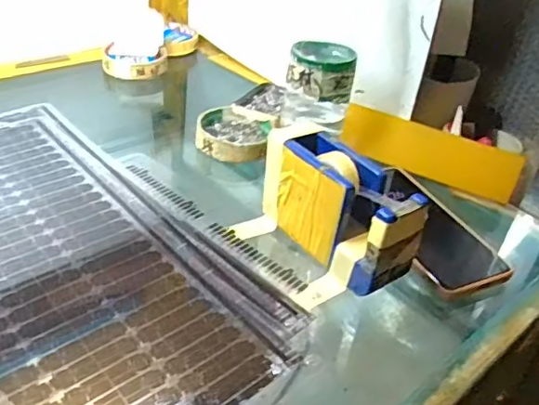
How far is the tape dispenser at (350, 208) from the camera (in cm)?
43.2
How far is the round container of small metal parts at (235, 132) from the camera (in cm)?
58.6
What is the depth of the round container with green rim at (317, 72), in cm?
53.6
